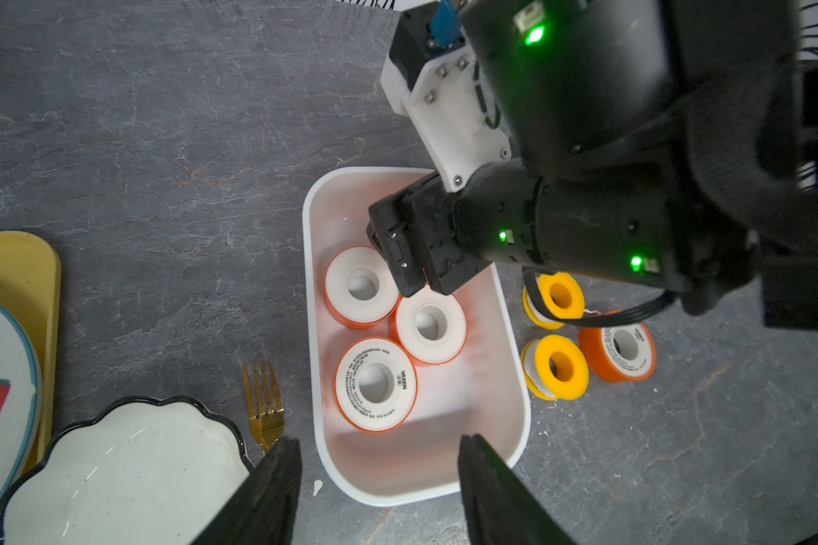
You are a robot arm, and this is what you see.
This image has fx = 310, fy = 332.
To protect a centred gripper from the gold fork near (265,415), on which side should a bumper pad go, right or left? Left.
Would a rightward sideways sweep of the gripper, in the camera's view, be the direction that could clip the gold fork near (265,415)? No.
